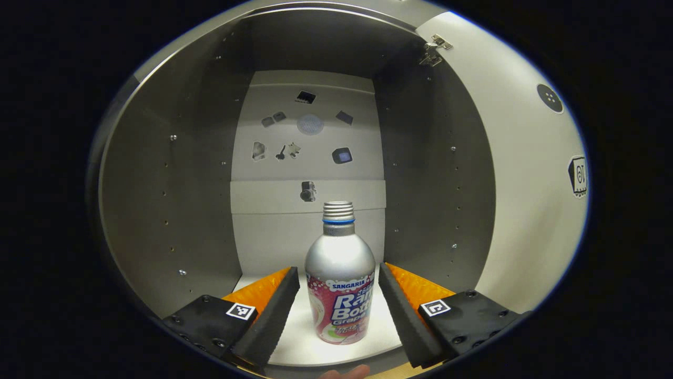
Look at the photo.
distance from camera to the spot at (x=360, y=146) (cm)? 39.0 centimetres
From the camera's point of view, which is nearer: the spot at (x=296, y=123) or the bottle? the bottle
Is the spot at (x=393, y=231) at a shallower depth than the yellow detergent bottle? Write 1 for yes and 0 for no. no yellow detergent bottle in view
